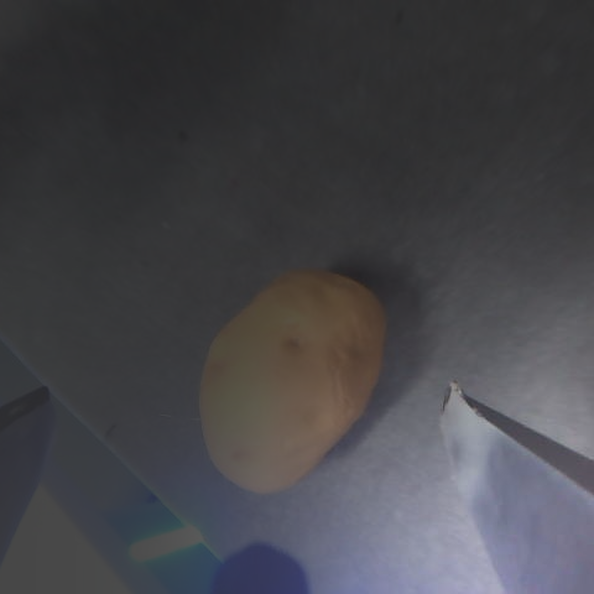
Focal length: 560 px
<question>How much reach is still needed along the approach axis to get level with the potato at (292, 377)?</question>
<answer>57 mm more.</answer>
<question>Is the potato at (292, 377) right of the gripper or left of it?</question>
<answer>I'd say right.</answer>
